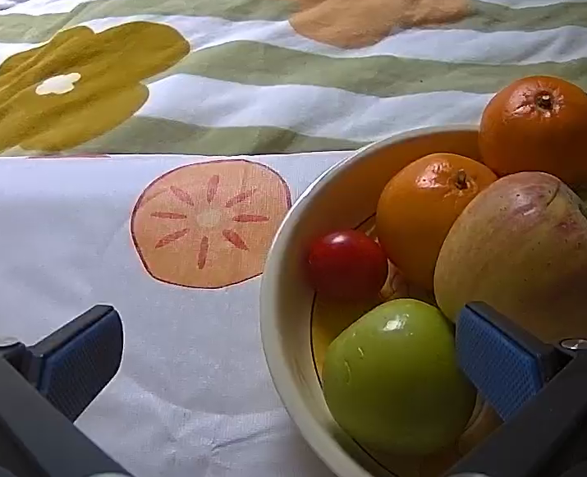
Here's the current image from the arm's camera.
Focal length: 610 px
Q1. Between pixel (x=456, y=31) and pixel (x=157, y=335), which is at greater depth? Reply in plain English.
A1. Farther: pixel (x=456, y=31)

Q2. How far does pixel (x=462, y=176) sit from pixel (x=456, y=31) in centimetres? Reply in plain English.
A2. About 54.1 cm, straight-line.

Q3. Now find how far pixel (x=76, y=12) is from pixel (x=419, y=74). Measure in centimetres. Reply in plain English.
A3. It's about 46.8 cm.

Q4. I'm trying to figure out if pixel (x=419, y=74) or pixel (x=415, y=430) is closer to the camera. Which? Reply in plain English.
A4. I'd say pixel (x=415, y=430).

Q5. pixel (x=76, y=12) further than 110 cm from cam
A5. No.

